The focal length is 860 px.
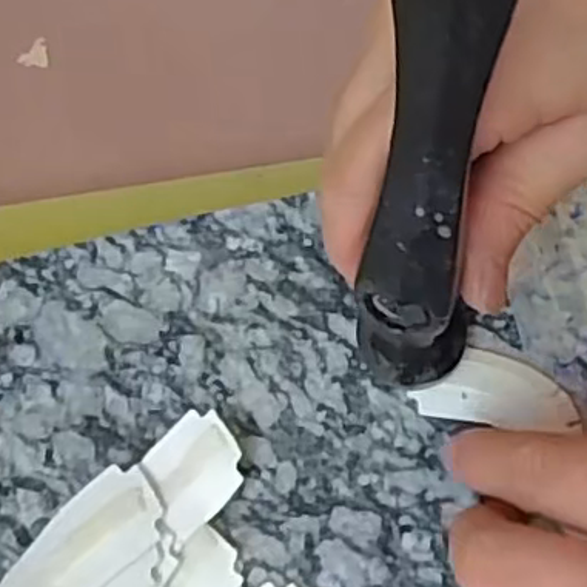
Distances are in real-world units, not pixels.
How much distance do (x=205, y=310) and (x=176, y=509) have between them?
0.204 ft

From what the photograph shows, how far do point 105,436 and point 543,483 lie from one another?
13.9cm

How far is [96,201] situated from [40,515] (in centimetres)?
11.2

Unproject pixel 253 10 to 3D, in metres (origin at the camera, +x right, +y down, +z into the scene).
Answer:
(-0.018, -0.127, 0.375)

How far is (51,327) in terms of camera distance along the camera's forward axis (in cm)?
30.0

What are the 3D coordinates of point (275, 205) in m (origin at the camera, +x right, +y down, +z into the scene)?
(-0.006, -0.031, 0.301)

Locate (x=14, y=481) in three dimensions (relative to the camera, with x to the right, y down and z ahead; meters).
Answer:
(-0.083, 0.055, 0.286)

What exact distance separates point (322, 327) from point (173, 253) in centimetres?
5.9

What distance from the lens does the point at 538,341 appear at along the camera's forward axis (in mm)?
271

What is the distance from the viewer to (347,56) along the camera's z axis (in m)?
0.354

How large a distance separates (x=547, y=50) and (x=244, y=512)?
0.539 ft

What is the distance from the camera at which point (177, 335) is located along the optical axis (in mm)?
292

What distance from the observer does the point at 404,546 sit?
0.259 m

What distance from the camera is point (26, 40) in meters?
0.391

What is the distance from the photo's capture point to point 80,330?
299 millimetres

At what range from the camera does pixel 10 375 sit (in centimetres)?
29.7

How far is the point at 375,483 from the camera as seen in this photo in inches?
10.48
